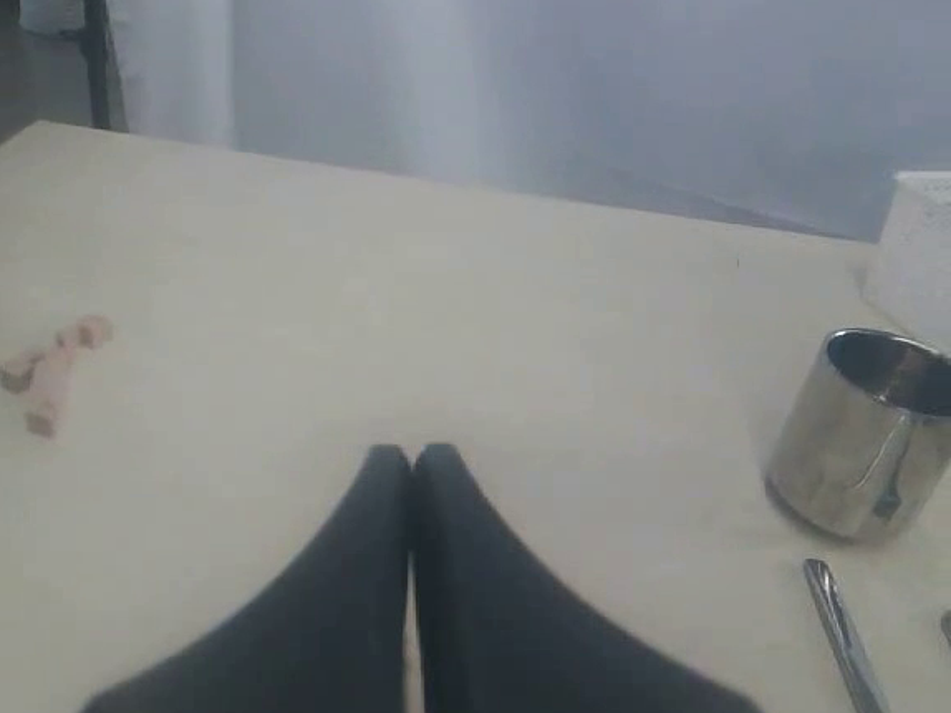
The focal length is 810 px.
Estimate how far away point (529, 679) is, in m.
0.059
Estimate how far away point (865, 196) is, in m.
0.936
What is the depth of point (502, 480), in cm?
37.4
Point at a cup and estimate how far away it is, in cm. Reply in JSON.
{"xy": [860, 455], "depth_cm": 35.1}
